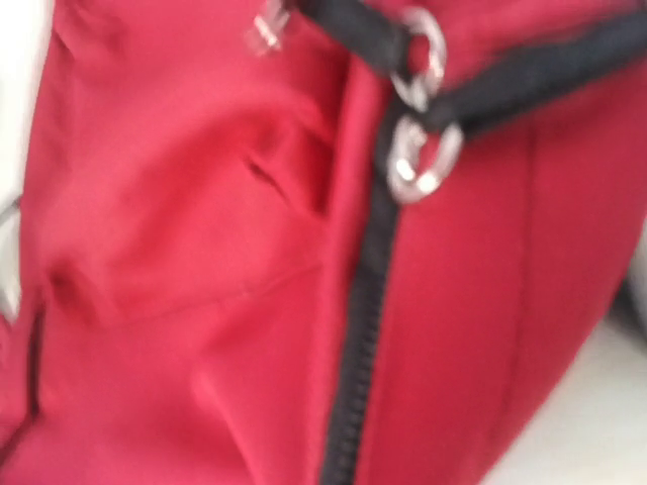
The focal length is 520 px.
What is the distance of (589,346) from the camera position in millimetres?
171

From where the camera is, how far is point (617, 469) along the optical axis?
0.508 ft

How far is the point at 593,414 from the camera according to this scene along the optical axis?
0.164 meters

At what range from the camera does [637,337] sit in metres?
0.163

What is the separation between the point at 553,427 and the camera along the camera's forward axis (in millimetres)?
171
